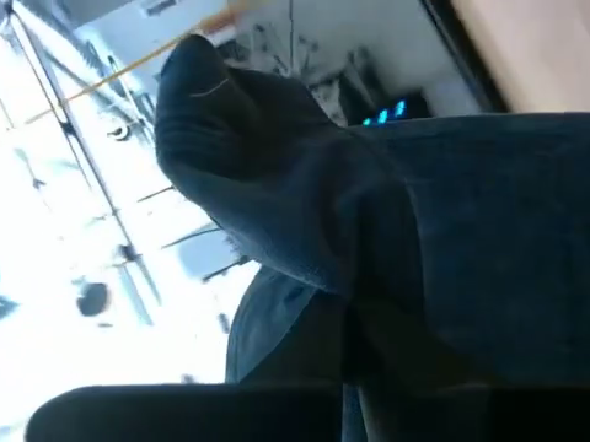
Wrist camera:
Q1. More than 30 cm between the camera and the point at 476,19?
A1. Yes

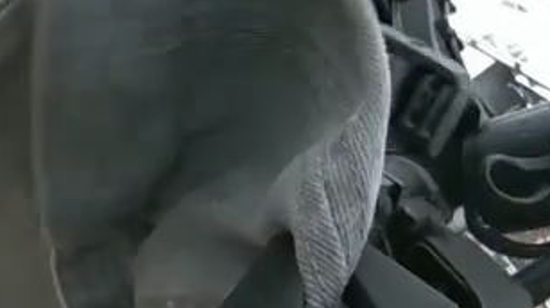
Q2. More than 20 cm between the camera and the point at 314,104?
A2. No

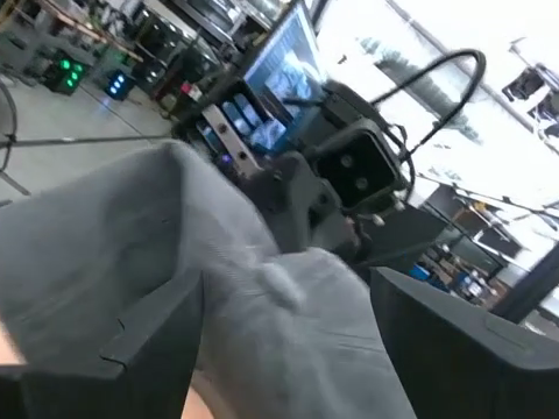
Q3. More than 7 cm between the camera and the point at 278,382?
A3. Yes

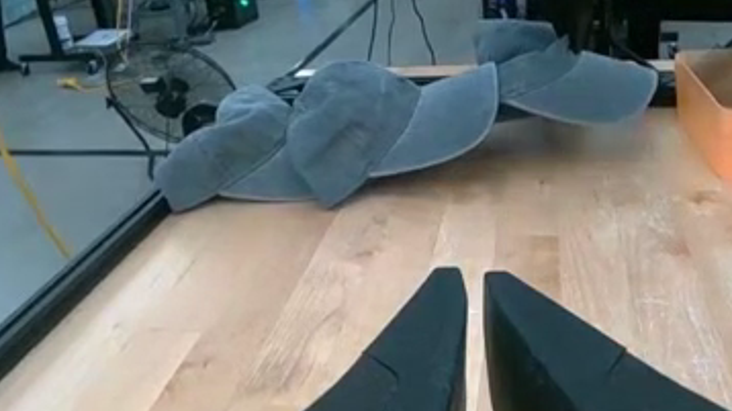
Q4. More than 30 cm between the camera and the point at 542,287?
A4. Yes

